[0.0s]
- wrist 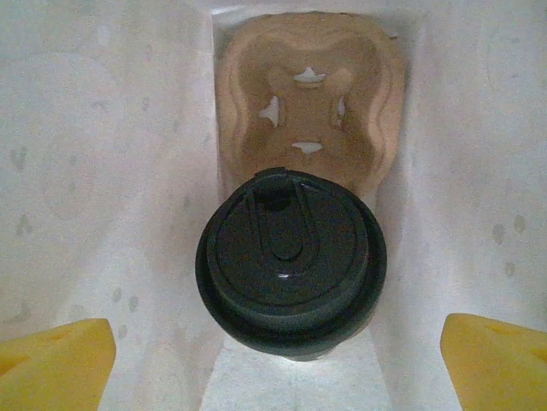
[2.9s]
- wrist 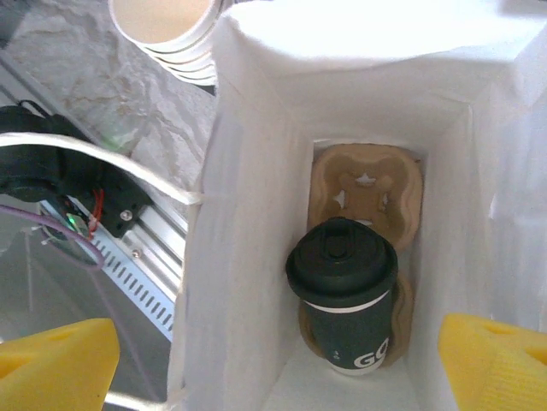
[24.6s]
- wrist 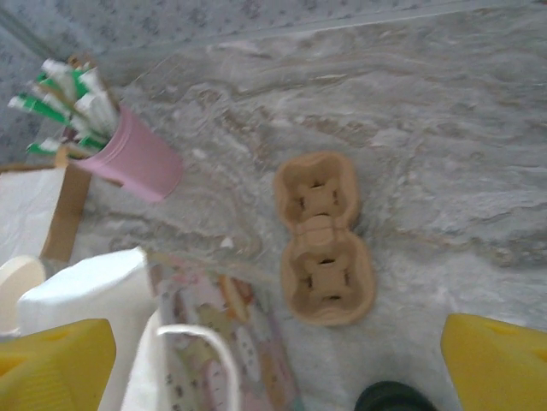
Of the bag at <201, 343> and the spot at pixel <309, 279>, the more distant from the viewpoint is the spot at pixel <309, 279>.
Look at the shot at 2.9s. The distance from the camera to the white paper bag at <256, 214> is 19.3 cm.
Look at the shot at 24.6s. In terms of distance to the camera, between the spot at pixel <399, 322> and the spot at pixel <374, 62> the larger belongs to the spot at pixel <374, 62>.
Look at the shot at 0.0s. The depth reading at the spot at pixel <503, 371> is 7.0 cm.
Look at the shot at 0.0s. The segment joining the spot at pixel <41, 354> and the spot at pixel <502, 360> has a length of 9.8 cm.
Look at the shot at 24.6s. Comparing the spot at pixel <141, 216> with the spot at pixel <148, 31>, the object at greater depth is the spot at pixel <148, 31>.
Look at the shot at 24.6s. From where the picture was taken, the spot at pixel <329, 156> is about 43.4 cm away.
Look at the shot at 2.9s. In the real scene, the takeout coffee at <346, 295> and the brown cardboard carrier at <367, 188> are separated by 15.3 cm, point to point.
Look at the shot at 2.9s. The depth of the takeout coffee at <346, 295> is 23.8 cm.
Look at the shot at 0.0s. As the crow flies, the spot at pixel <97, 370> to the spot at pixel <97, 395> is 0.7 cm.
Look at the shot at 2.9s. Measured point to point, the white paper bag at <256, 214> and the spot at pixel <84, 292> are 38.7 cm apart.
